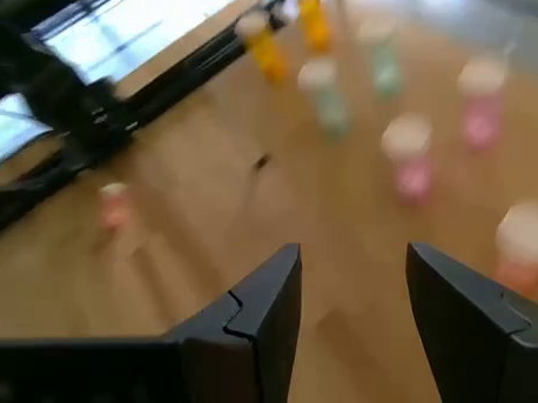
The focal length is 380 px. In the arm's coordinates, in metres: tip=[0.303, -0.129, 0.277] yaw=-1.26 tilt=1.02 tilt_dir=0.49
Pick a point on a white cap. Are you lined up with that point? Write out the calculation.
White cap: at (531, 233)
Spot straight below the gripper: (428, 401)
Error right in the image ≈ 0.068 m
Error up in the image ≈ 0.041 m
Image right, in the arm's axes = (cos(yaw), sin(yaw)) = (cos(-1.26), sin(-1.26)) = (0.306, -0.952)
Image up, in the arm's axes = (-sin(yaw), cos(yaw)) = (0.952, 0.306)
Move = error right × image right + error up × image up = 0.068 × (0.306, -0.952) + 0.041 × (0.952, 0.306) = (0.060, -0.052) m
New position = tip + move = (0.303, -0.129) + (0.060, -0.052) = (0.363, -0.181) m
Distance to move = √(0.060² + (-0.052)²) = 0.079 m
Lined up (within 0.02 m)? 0.079 ≥ 0.02, so no
